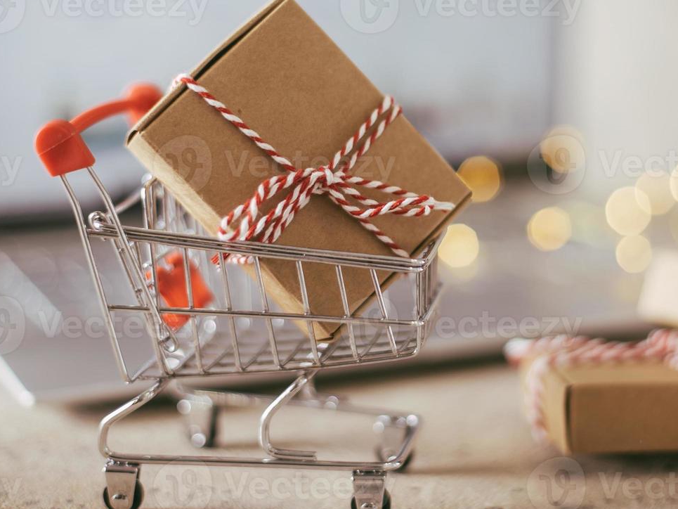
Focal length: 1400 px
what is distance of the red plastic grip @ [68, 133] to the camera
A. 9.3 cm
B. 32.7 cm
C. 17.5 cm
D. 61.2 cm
B. 32.7 cm
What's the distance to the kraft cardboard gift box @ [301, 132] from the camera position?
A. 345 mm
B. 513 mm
A. 345 mm
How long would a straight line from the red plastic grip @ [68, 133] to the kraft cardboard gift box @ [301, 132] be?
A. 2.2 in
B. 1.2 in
A. 2.2 in
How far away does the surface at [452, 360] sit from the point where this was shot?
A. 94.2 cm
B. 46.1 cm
B. 46.1 cm
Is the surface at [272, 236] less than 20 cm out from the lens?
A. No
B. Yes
A. No
